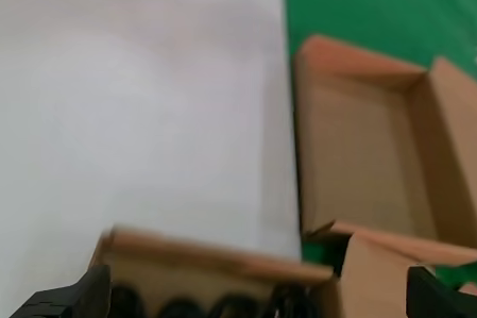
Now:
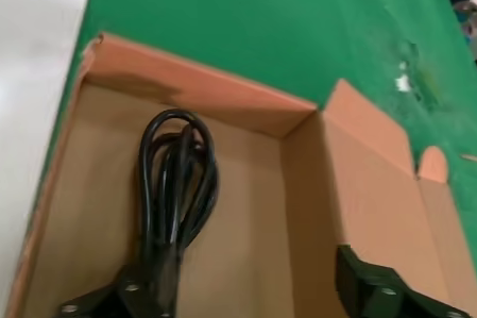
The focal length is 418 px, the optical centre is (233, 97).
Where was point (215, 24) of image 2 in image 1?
[352, 28]
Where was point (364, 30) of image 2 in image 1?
[450, 24]
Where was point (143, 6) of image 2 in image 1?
[312, 21]
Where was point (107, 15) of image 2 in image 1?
[297, 27]
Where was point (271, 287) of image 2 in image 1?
[410, 169]
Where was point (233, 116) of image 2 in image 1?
[375, 79]
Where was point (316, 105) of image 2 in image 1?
[425, 68]
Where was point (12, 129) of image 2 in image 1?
[273, 85]
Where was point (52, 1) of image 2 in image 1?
[270, 22]
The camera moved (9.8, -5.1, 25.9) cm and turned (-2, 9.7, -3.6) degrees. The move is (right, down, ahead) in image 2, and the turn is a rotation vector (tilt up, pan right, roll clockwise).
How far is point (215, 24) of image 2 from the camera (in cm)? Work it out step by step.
Match in image 1: (352, 28)
Lens distortion: small
Corrected for the turn = (352, 28) rotated by (2, -9.7, 3.6) degrees = (283, 21)
Shift in x = 283 - 215 = 68 px
Pixels from centre = 283 - 233 = 50 px
Depth = (focal length * move right - pixels from centre * move ahead) / shift = (418 * 9.8 - 50 * 25.9) / 68 = (4096.4 - 1295) / 68 = 2801.4 / 68 = 41.2 cm
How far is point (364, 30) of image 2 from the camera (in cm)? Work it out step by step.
Match in image 1: (450, 24)
Lens distortion: small
Corrected for the turn = (450, 24) rotated by (2, -9.7, 3.6) degrees = (372, 25)
Shift in x = 372 - 364 = 8 px, too small to triangulate
Depth ~ 55.2 cm
